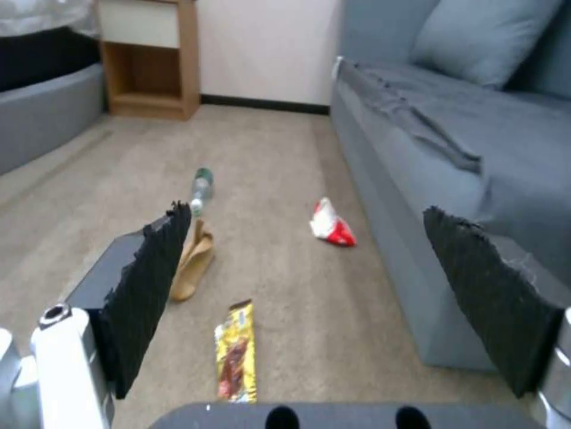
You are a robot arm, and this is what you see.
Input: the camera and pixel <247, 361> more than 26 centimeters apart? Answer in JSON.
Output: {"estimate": true}
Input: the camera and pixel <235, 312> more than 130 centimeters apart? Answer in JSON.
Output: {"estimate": false}
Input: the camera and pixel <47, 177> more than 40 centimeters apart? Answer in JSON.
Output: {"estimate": true}
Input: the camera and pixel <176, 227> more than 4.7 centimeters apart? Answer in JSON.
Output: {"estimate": true}
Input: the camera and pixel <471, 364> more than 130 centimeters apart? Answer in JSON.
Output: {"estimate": false}
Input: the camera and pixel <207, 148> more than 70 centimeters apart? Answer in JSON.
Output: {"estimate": true}
